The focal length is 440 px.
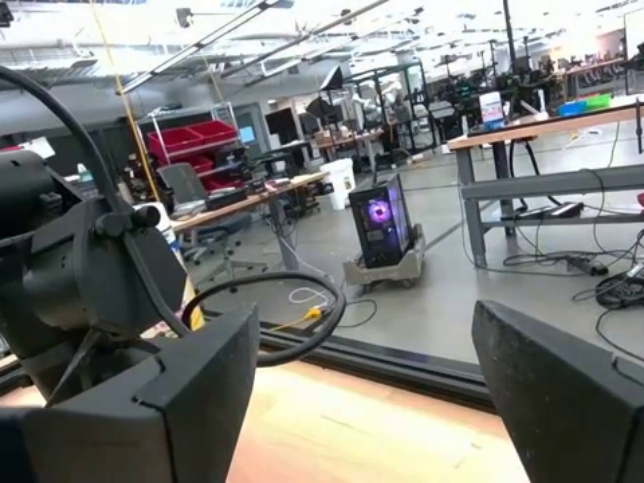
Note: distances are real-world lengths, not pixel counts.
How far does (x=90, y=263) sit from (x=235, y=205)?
2.426 m

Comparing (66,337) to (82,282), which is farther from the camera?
(66,337)

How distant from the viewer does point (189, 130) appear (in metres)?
4.977

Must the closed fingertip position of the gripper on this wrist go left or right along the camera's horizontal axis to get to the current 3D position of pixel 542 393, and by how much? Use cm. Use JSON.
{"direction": "right", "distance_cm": 2.9}

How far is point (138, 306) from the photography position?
0.237m

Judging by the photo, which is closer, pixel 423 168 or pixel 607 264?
pixel 607 264

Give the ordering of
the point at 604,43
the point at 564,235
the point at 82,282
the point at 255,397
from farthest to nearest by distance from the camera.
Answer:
the point at 604,43, the point at 564,235, the point at 255,397, the point at 82,282

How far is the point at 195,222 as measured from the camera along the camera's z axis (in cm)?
241.1

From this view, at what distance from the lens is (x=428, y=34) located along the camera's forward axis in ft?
15.950

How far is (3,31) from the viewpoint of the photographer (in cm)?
393.3

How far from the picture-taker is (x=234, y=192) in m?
2.659

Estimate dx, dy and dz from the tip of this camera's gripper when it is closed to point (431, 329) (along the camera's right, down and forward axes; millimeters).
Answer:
(524, 410, 2018)

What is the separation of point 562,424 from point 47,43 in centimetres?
520.0

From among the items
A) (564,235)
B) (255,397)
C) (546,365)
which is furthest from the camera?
(564,235)

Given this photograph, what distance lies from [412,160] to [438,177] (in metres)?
0.392

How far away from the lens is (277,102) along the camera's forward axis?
5.232m

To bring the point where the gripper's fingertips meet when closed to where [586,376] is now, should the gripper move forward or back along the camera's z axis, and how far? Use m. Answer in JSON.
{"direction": "back", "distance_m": 0.043}

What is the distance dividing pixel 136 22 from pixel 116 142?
1.266 meters

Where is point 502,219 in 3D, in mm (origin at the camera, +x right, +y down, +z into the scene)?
(1092, -134, 2632)

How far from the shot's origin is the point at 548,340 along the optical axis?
80 millimetres

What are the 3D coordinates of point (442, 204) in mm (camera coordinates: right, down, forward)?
(1187, -364, 4311)

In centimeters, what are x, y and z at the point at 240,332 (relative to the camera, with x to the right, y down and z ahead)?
(-1.6, 1.8, 8.8)

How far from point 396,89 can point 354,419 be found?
5031mm

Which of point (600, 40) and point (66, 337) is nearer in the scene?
point (66, 337)

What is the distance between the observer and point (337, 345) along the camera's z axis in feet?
1.590

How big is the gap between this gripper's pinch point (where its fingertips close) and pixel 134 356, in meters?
0.219

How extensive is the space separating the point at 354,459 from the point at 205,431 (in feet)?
0.978
